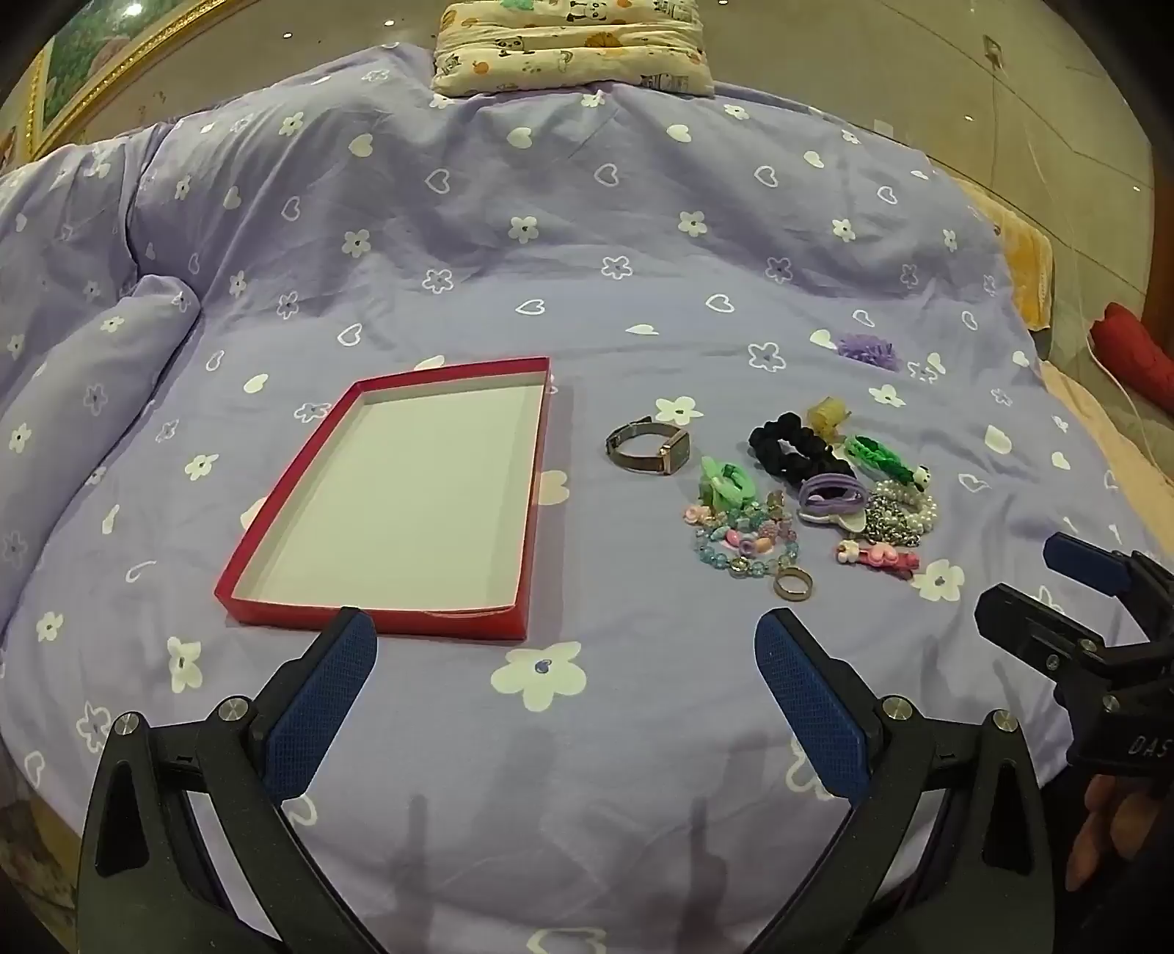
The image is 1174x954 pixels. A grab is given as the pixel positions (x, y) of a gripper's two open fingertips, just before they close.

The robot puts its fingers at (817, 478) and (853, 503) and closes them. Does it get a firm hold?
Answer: No

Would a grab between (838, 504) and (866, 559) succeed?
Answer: No

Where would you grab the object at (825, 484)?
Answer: [[831, 512], [839, 472]]

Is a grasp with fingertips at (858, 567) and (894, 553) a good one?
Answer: No

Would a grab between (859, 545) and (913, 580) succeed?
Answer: No

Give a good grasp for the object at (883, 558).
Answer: [[875, 540], [878, 581]]

